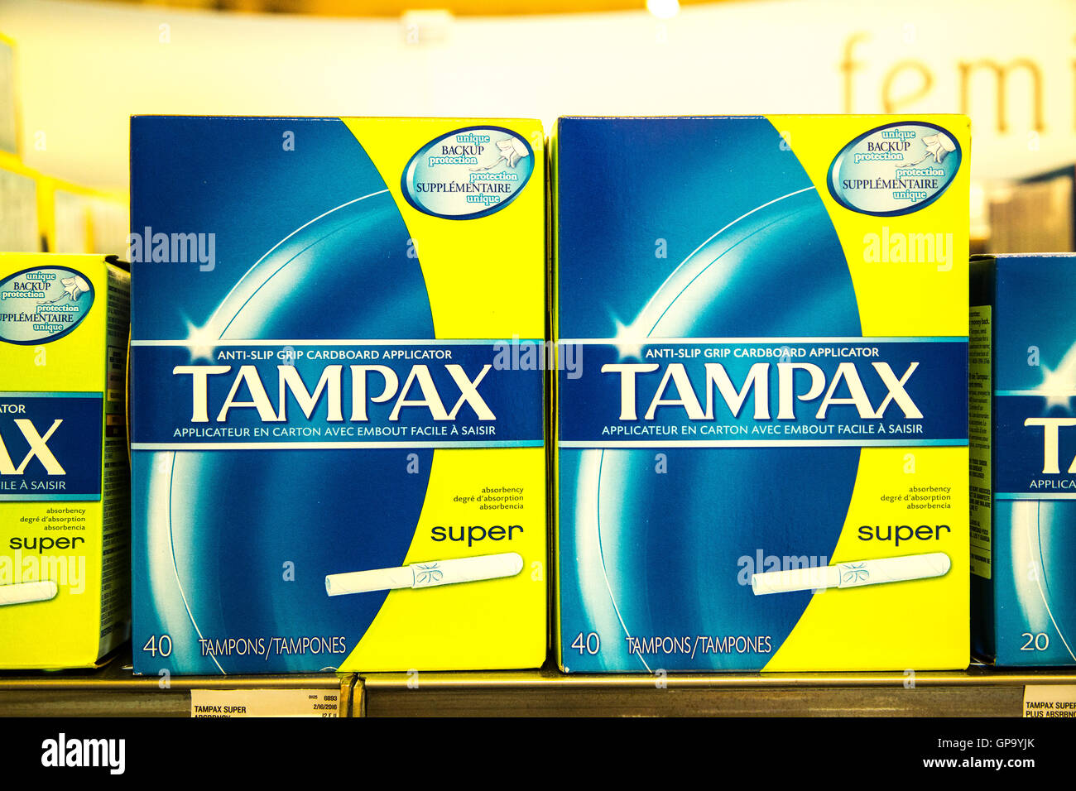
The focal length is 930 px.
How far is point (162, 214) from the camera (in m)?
0.282
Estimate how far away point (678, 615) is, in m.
0.288
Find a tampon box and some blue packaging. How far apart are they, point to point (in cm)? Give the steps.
Tampon box: pixel (337, 396), depth ~ 28.5 cm
Blue packaging: pixel (763, 395), depth ~ 28.7 cm
Gap across the image ~ 13.1 cm
Depth gap = 28.7 - 28.5 = 0.2 cm
Straight-line distance = sqrt(gap across the image**2 + depth gap**2) = sqrt(13.1**2 + 0.2**2) = 13.1 cm
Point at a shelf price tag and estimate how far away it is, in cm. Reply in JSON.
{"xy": [265, 702], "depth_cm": 28.3}
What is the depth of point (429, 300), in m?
0.285
